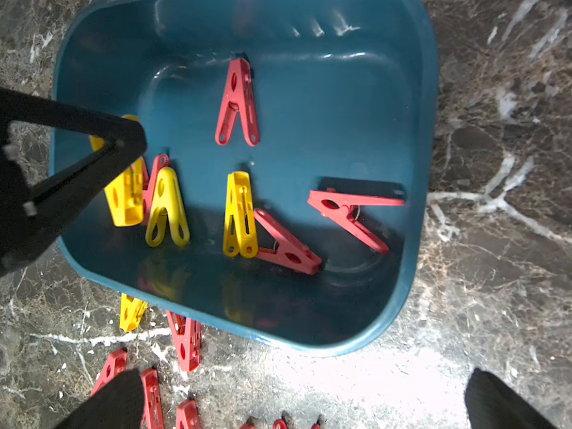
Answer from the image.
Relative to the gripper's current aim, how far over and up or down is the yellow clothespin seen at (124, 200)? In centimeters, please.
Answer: 9.8 left; 0.6 up
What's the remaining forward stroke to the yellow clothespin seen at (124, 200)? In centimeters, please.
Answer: 9.6
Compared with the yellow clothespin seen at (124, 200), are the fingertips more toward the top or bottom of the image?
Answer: bottom
